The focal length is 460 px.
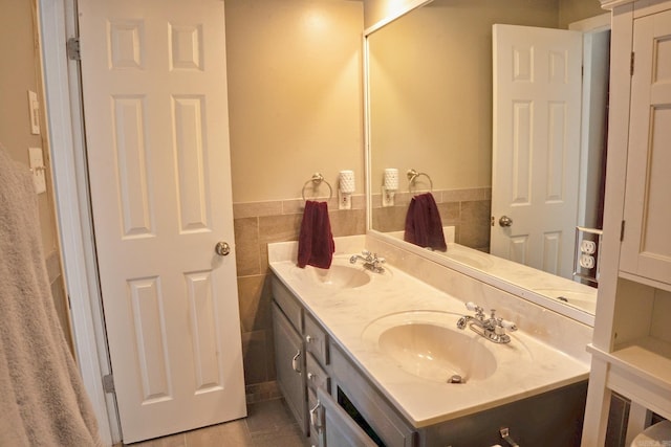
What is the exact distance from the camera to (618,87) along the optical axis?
96cm

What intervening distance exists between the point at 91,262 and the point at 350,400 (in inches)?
53.4

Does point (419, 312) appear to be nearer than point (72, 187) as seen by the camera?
Yes

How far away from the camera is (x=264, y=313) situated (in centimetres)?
248

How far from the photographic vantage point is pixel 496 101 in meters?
1.64

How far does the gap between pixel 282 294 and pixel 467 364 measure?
103 cm

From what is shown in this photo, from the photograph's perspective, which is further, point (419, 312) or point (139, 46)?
point (139, 46)

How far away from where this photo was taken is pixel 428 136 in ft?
6.98

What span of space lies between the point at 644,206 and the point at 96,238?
2.00 metres

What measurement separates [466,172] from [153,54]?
55.5 inches

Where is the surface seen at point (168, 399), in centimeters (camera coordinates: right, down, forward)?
(-81, 86, 225)

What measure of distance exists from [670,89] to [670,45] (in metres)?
0.08

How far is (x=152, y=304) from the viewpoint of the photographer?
2.16 m

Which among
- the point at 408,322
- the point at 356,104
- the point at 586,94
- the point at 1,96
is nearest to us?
the point at 1,96

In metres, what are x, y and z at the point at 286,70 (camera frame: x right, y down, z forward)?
(-0.25, -0.77, 2.33)

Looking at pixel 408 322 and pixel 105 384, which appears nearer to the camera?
pixel 408 322

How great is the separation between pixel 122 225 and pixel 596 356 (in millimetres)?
1862

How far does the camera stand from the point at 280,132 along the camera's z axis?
7.75 ft

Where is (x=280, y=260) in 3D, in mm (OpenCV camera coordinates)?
(-291, 194, 2447)

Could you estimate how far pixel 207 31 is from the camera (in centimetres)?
205

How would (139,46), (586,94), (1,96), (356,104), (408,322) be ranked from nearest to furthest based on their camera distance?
(1,96)
(586,94)
(408,322)
(139,46)
(356,104)

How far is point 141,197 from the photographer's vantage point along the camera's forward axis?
206cm

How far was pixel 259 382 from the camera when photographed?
2533 millimetres
